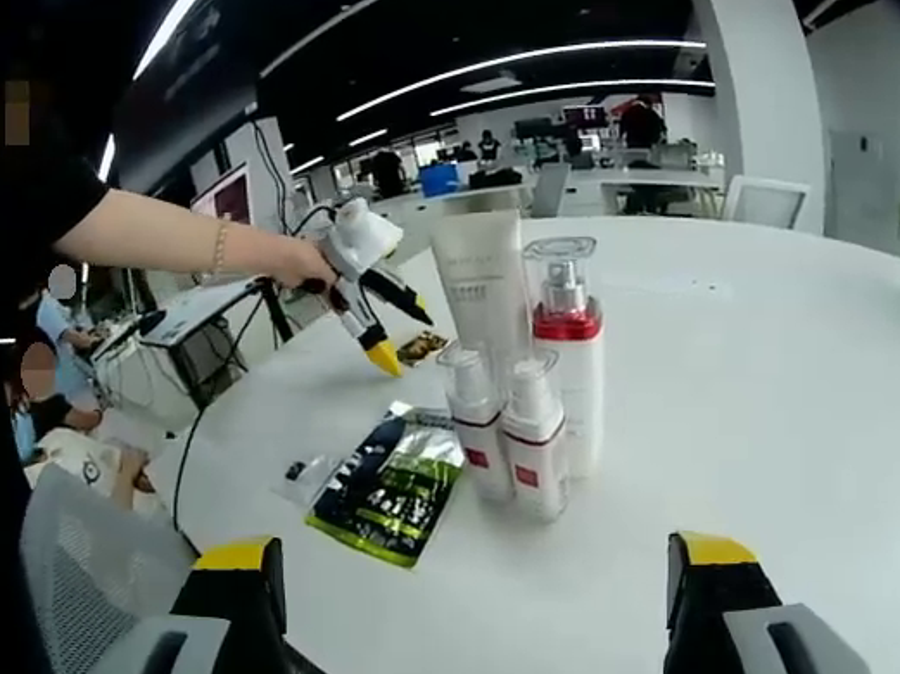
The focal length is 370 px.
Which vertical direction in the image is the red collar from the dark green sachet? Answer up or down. up
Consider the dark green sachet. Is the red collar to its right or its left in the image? right
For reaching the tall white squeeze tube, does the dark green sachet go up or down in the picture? up
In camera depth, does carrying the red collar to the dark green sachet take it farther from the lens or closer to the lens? farther
